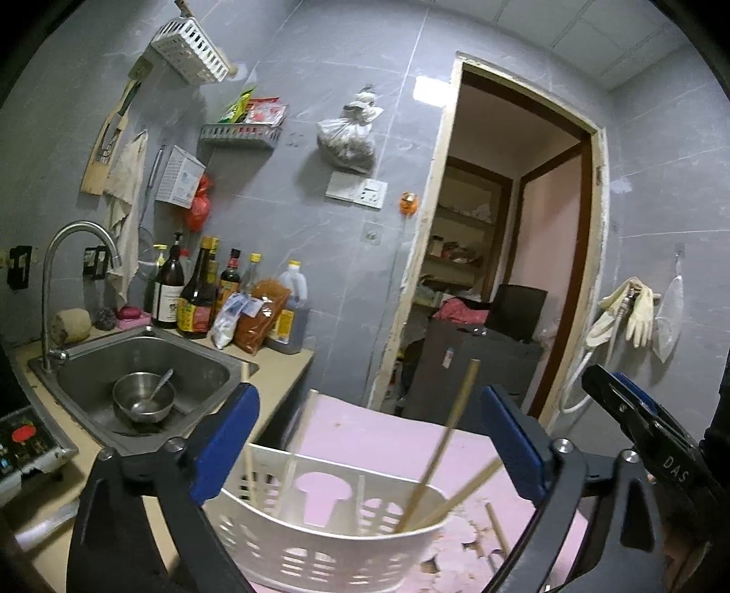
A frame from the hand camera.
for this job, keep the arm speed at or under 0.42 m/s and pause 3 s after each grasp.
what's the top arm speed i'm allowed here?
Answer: the arm speed limit is 0.42 m/s.
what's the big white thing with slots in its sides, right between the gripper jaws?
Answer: a plastic basket
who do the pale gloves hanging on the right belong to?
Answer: i can't tell who owns the gloves from a photo.
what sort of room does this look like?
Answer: a kitchen
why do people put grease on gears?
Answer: grease cuts friction and wear where the gear teeth rub together.
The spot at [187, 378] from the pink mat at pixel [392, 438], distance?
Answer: About 51.0 cm.
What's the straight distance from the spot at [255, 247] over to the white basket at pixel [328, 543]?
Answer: About 82.8 cm.
